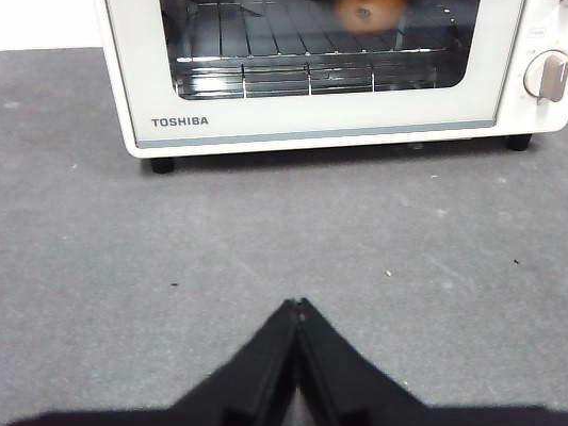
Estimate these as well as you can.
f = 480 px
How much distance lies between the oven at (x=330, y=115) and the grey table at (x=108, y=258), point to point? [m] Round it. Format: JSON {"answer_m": 0.20}
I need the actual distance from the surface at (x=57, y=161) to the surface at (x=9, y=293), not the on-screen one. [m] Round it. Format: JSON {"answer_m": 0.17}
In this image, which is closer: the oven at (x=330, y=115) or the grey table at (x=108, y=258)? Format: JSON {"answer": "grey table"}
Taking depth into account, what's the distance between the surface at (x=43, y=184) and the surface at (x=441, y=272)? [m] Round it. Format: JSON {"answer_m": 0.32}
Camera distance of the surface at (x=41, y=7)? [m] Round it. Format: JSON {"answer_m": 0.69}
